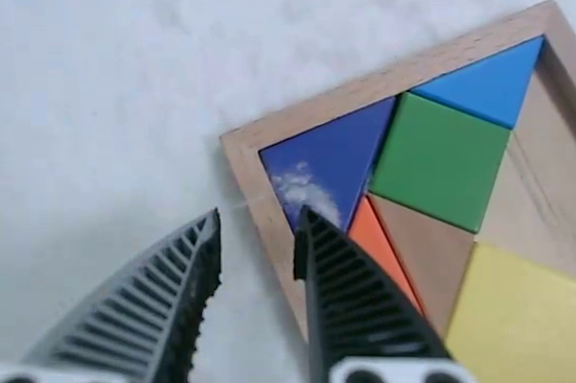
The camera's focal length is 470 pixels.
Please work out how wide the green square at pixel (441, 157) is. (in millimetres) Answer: Around 35 millimetres.
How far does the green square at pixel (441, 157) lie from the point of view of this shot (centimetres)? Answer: Around 14.8 centimetres.
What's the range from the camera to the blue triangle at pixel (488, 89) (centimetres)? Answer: Around 15.2 centimetres.
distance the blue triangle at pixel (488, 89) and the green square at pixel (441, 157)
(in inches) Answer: Around 1.1 inches.
